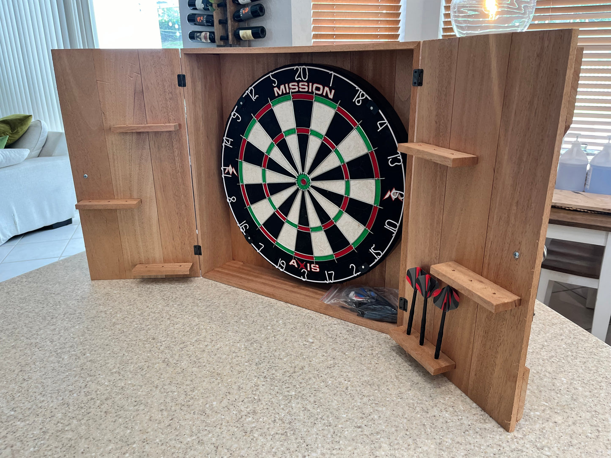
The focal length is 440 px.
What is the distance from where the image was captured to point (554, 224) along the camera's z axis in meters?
2.11

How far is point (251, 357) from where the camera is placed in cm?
141

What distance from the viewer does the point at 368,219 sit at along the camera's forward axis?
5.26 ft

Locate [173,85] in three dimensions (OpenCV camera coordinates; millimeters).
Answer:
(-529, -576, 1780)

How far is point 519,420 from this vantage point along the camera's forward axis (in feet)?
3.68

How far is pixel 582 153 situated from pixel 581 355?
58.0 inches

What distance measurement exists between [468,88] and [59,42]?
594cm

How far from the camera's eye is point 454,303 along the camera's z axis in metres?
1.19

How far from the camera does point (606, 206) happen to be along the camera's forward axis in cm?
212

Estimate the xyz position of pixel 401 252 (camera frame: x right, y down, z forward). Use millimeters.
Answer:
(319, 76, 1468)

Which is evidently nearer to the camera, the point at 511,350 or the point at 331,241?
the point at 511,350

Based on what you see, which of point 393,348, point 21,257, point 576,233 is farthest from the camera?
point 21,257

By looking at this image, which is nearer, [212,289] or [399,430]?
[399,430]

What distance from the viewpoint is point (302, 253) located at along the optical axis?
1.80m

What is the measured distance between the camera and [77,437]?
1099mm

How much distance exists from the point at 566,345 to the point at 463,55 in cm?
99

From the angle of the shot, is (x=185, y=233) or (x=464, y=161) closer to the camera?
(x=464, y=161)

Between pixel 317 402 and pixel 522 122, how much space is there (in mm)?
864

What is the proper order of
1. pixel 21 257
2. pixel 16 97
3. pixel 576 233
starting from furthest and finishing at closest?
pixel 16 97, pixel 21 257, pixel 576 233

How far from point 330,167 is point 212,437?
0.99 m

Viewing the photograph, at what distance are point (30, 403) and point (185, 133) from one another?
109 cm

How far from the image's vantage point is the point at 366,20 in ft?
10.1

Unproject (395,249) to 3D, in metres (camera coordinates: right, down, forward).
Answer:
(0.33, 0.07, 1.66)
